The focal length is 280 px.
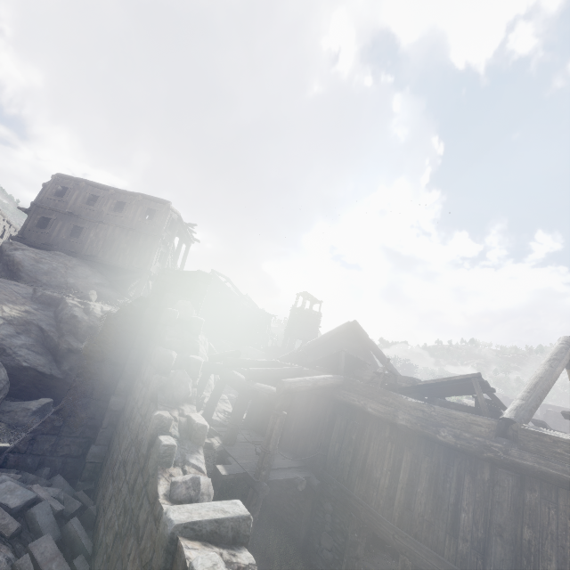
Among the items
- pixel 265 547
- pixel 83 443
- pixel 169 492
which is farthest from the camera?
pixel 265 547

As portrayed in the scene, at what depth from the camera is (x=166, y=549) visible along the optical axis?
8.18ft

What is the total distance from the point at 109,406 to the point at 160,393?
8.90 ft

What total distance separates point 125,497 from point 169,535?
2.51 metres

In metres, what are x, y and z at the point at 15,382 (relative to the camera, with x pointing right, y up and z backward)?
(-10.58, -3.83, -11.19)

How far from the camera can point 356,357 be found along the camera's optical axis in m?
11.1

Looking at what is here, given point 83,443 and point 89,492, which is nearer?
point 89,492

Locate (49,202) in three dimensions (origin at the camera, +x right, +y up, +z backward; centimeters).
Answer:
(-1753, 613, -2120)

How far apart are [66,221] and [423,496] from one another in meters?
25.9

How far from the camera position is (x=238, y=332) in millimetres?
36938

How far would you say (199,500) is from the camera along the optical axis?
3318 mm

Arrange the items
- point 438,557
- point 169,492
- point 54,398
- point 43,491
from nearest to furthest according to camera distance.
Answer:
point 169,492, point 43,491, point 438,557, point 54,398

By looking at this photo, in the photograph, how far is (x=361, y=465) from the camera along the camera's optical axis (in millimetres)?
7984

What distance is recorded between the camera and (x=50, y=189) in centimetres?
2150

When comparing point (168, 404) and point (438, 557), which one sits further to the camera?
point (438, 557)

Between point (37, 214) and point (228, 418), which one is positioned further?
point (37, 214)

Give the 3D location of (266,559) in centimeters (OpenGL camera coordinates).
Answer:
(-48, -725, -752)

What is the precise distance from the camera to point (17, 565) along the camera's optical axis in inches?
154

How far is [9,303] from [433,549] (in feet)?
56.9

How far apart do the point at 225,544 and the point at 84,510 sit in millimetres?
4888

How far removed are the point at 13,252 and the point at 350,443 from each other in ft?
69.2

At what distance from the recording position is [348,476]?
26.7 feet

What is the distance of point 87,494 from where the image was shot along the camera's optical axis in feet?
20.0
